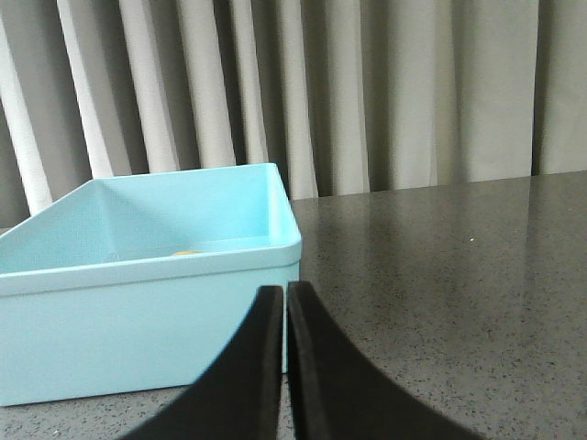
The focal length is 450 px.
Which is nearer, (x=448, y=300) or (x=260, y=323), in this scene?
(x=260, y=323)

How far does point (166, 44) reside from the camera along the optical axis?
72.0 centimetres

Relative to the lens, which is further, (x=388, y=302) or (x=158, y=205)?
(x=158, y=205)

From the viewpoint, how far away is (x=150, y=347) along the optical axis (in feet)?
1.009

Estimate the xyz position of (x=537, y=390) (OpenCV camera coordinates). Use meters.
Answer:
(0.158, 0.124, 0.295)

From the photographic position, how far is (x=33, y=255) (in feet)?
1.267

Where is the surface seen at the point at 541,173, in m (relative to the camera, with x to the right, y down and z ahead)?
(0.445, -0.047, 0.816)

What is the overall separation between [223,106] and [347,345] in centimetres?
69.1

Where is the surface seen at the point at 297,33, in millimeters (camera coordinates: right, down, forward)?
(5, -263, 713)

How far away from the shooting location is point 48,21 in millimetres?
706

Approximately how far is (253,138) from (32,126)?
344 mm

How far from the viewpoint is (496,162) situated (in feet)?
2.673

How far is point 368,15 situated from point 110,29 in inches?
16.25

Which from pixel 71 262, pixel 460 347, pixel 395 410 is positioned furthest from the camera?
pixel 71 262

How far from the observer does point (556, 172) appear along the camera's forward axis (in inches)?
31.66

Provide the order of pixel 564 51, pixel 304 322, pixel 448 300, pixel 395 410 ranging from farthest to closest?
pixel 564 51
pixel 448 300
pixel 304 322
pixel 395 410

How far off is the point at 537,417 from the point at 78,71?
0.717m

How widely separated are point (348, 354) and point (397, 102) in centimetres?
73.1

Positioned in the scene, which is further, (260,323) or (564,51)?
(564,51)

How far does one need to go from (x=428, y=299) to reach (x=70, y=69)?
2.175 ft

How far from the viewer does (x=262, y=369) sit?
75mm

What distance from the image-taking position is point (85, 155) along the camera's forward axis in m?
0.782

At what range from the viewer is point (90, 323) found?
29.7 cm
